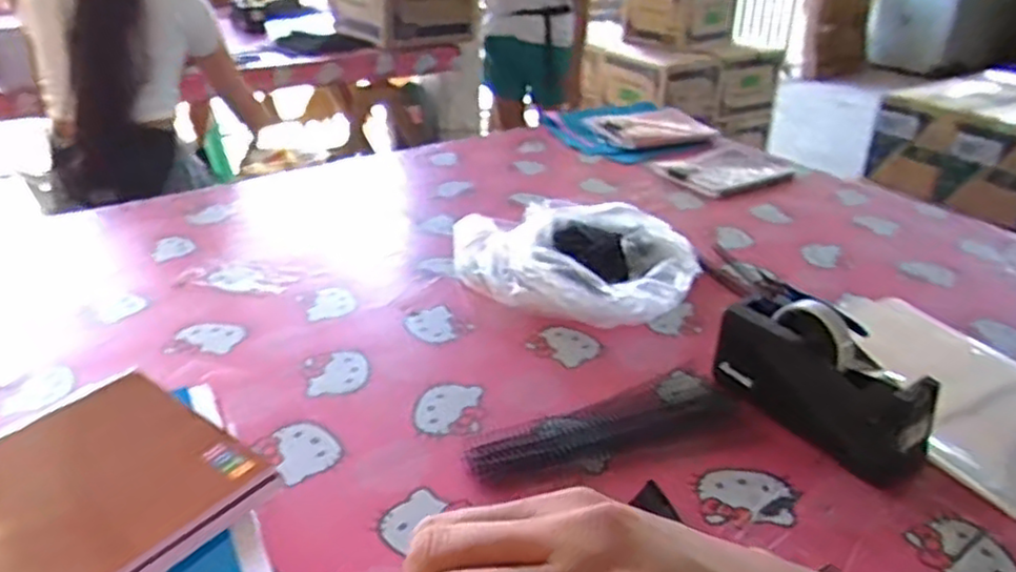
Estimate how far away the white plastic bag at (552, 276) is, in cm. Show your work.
Edge pixels: (453, 262), (702, 268)
True span: about 33.2 cm
Apparent span = sqrt((702 - 453)^2 + (268 - 262)^2) = 249 px
Focal length: about 730 px
Distance from the camera = focal length * true span / apparent span = 730 * 33.2 / 249 = 97.3 cm
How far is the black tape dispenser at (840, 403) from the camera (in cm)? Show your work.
Edge pixels: (724, 311), (928, 445)
True span: about 23.6 cm
Apparent span = sqrt((928 - 724)^2 + (445 - 311)^2) = 244 px
Distance from the camera = focal length * true span / apparent span = 730 * 23.6 / 244 = 70.6 cm
